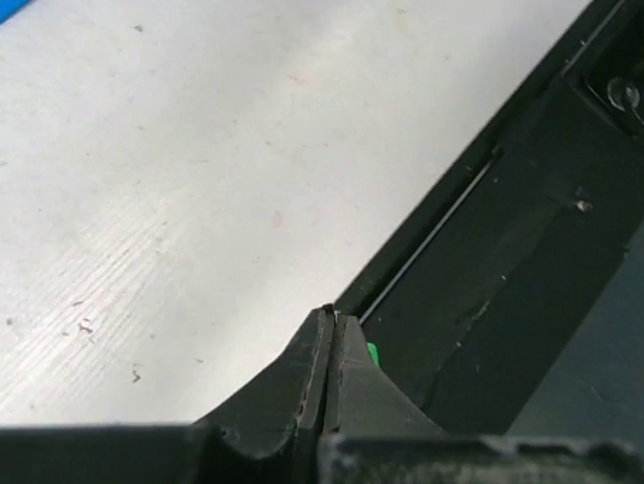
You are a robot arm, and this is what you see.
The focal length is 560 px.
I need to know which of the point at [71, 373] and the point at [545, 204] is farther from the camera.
The point at [545, 204].

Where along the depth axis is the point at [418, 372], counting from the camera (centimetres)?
39.1 centimetres.

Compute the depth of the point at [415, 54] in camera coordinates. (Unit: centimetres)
42.5 centimetres.

